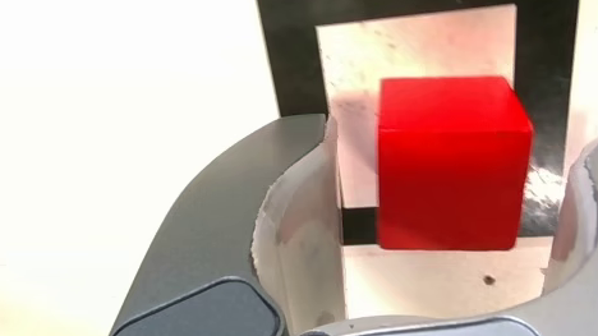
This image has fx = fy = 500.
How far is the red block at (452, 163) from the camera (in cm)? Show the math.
True size ≈ 3.7 cm
Opposite edges: (378, 163), (528, 163)
Apparent size = 528 - 378 = 150 px
Distance from the camera = focal length × true size / apparent size = 500 × 3.7 / 150 = 12.3 cm
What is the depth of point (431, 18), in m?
0.147
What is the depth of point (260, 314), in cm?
6.9
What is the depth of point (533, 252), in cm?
18.3
